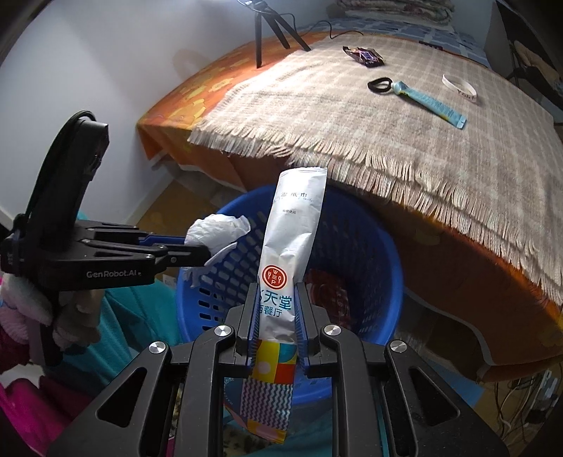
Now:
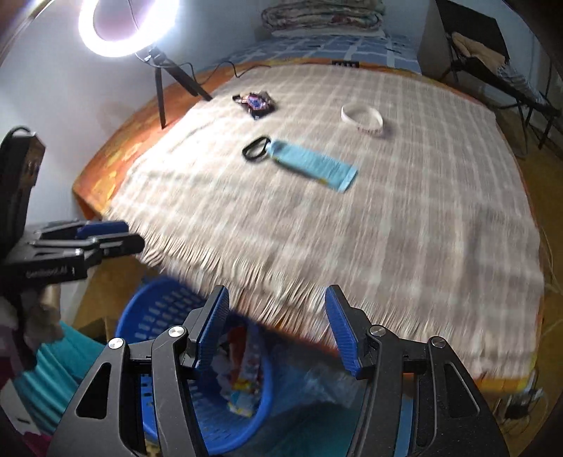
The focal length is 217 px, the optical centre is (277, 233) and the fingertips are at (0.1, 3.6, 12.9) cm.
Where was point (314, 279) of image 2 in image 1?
[455, 182]
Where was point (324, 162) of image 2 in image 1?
[442, 106]
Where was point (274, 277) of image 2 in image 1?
[423, 175]
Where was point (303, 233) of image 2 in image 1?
[438, 149]
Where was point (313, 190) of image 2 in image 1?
[439, 122]
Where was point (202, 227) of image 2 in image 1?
[340, 131]
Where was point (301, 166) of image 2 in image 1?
[426, 103]
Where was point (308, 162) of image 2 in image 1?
[430, 102]
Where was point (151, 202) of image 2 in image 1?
[265, 112]
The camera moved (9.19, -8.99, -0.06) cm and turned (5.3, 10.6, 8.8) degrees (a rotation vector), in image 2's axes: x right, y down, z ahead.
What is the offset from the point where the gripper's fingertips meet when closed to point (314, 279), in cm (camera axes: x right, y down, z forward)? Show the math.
Match in image 1: (455, 182)
Lens distortion: too large to triangulate
Estimated depth ≈ 17.3 cm
Right of the camera ≈ 3.1 cm
Down from the camera ≈ 3.8 cm
Offset = (right, down, depth) - fingertips = (3.1, 3.8, 17.3) - (0.1, 3.6, 12.9) = (3.0, 0.2, 4.4) cm
Is that point where the fingertips would close? no
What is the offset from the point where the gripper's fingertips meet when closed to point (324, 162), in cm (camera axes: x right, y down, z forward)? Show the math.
Match in image 1: (442, 106)
Lens distortion: too large to triangulate
Estimated depth ≈ 22.3 cm
Right of the camera ≈ 5.2 cm
Down from the camera ≈ -7.8 cm
Offset = (right, down, depth) - fingertips = (5.2, -7.8, 22.3) - (0.1, 3.6, 12.9) = (5.1, -11.4, 9.4) cm
Is that point where the fingertips would close? no
